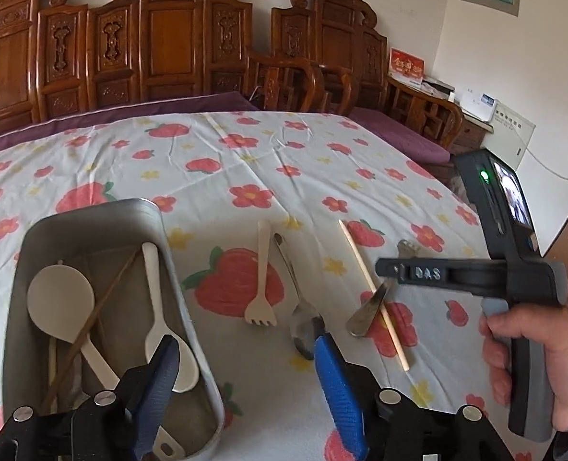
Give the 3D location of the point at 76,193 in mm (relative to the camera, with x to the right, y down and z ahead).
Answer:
(-264, -57, 310)

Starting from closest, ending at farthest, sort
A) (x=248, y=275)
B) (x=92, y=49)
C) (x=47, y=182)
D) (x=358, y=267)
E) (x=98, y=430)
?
(x=98, y=430), (x=248, y=275), (x=358, y=267), (x=47, y=182), (x=92, y=49)

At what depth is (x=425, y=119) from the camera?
1291 mm

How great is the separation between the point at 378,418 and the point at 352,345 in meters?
0.17

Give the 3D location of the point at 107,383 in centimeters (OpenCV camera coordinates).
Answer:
(-10.2, 8.8, 13.2)

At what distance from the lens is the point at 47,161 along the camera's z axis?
36.9 cm

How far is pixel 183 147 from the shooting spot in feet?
1.47

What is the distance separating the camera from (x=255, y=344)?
206 millimetres

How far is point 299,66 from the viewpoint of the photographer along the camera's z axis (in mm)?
802

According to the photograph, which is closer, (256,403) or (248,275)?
(256,403)

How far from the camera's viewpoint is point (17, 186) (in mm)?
307

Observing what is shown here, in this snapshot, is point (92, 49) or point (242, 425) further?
point (92, 49)

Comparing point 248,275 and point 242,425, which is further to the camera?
point 248,275

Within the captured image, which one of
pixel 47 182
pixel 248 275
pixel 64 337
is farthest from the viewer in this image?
pixel 47 182

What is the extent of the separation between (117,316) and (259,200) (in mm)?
215

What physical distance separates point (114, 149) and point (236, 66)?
3.074 feet

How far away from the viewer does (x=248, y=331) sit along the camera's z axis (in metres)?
0.21

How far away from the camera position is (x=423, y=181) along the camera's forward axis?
0.54 m

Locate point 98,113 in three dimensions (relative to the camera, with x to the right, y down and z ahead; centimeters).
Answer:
(-66.8, -46.3, 88.3)

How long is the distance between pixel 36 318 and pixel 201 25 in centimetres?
127.9

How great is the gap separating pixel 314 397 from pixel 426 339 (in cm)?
12.7

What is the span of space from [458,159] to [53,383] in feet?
1.03

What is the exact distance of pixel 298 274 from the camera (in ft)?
0.89
